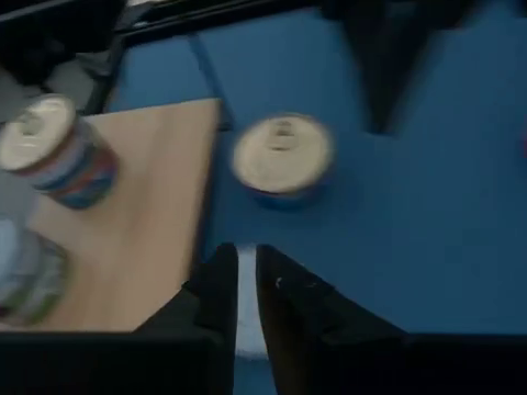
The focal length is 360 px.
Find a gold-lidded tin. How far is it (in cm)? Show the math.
Pixel: (282, 159)
Endpoints: (251, 191), (319, 123)
Span in pixels = √((319 - 251)² + (191 - 123)²) = 96 px
Physical span ≈ 8.7 cm
Distance = focal length × physical span / span in pixels = 360 × 8.7 / 96 = 32.6 cm
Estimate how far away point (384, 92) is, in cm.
14.3
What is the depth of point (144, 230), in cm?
32.6
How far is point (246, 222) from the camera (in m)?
0.34
